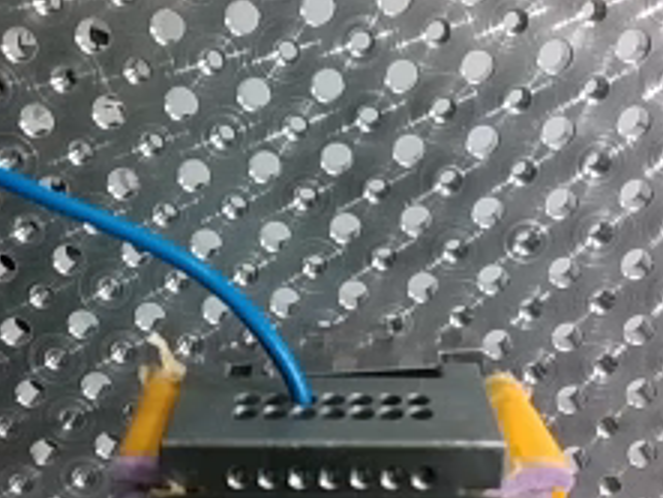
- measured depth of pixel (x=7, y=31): 23.9 centimetres
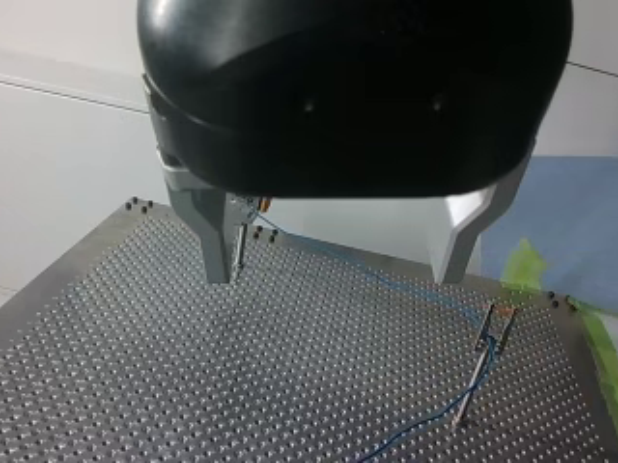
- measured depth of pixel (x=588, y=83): 148.0 centimetres
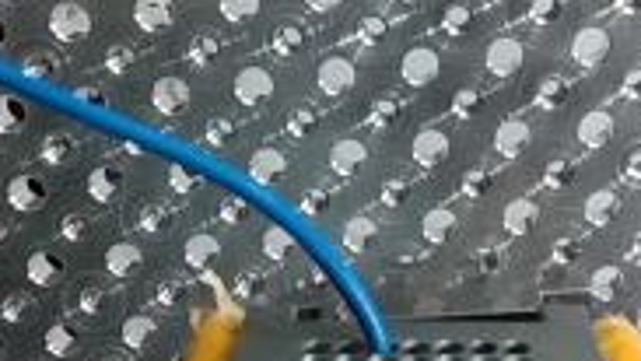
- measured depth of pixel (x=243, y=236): 26.3 centimetres
